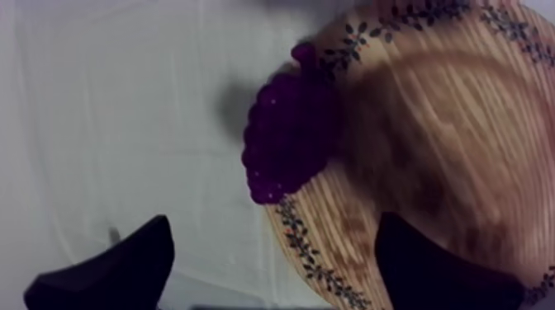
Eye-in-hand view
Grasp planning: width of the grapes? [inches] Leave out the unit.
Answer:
2.6
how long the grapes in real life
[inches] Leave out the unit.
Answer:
3.8
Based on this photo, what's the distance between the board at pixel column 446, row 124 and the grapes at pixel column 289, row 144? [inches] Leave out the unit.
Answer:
4.6
